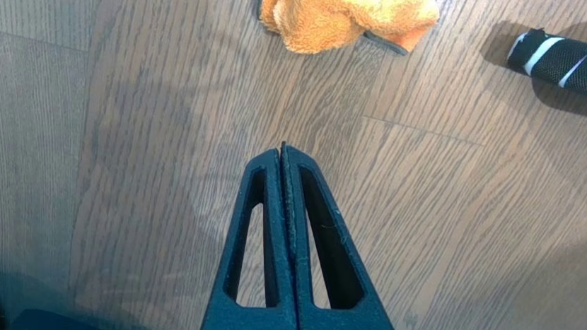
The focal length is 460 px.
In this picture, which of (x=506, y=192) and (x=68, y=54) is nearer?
(x=68, y=54)

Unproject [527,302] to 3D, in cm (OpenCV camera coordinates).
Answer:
(26.1, 15.6, 53.8)

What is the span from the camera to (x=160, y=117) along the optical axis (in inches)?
16.63

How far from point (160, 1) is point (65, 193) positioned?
21.9cm

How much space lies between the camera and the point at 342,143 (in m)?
0.443

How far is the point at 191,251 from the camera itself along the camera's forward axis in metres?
0.485

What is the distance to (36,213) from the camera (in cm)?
45.6

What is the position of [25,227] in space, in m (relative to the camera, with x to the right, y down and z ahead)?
(-0.292, 0.068, 0.462)

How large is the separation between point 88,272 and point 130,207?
4.10 inches

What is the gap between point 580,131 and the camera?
45.5 cm

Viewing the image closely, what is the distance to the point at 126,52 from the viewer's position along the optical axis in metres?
0.396

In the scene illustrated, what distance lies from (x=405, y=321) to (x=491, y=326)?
3.94 inches

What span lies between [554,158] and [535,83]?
0.082 m

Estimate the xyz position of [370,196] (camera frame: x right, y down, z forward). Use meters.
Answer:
(0.074, 0.032, 0.469)

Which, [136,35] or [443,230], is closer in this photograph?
[136,35]

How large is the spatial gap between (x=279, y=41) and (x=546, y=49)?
0.663ft

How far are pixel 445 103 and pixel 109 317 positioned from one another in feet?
1.433

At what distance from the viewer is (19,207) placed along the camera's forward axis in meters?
0.452

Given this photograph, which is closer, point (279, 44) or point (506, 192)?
point (279, 44)

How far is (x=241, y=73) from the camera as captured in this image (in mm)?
410

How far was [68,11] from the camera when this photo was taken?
1.241 ft
